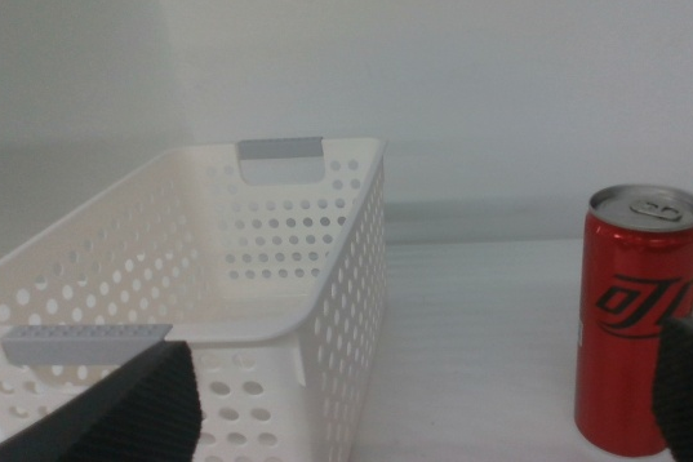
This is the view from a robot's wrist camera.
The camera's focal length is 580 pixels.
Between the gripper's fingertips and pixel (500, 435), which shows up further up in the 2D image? The gripper's fingertips are further up in the 2D image.
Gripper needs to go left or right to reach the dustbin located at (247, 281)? Should be left.
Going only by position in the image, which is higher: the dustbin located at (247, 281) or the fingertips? In the image, the dustbin located at (247, 281) appears higher than the fingertips.
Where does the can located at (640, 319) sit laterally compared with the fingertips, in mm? Best guess: 113 millimeters right.
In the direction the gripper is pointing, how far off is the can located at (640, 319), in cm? The can located at (640, 319) is 15.3 centimeters ahead.
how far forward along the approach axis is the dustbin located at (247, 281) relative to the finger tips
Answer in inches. 14.3 inches or so.
